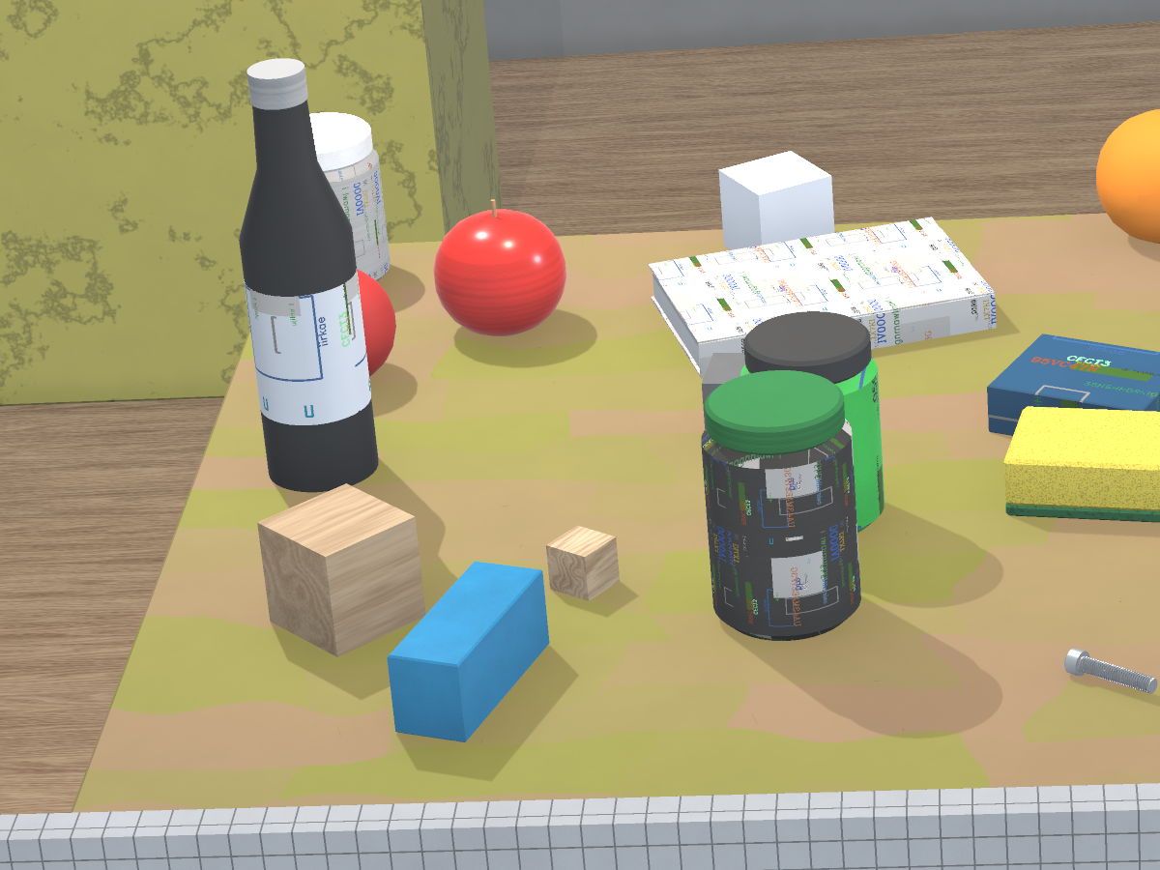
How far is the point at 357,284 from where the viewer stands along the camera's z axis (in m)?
2.121

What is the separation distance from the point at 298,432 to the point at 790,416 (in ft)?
1.090

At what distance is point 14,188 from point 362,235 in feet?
6.478

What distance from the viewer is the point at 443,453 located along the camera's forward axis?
2.175 meters

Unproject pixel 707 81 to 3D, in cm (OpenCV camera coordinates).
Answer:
(16.3, -45.2, 512.0)

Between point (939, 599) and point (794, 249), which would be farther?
point (794, 249)

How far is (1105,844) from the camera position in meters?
1.585

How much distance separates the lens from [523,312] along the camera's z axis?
2.277 m

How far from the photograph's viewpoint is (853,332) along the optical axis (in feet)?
6.650

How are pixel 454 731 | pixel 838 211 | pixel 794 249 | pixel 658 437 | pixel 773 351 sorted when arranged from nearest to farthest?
pixel 454 731
pixel 773 351
pixel 658 437
pixel 794 249
pixel 838 211

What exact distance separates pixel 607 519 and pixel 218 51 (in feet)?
7.155

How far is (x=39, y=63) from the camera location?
420.9cm

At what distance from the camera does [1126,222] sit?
233.0 cm

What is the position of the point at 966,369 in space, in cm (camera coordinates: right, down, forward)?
(21.4, -3.6, 221.8)

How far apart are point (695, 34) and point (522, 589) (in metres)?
3.347

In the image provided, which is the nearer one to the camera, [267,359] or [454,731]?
[454,731]

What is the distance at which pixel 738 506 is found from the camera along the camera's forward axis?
6.313ft
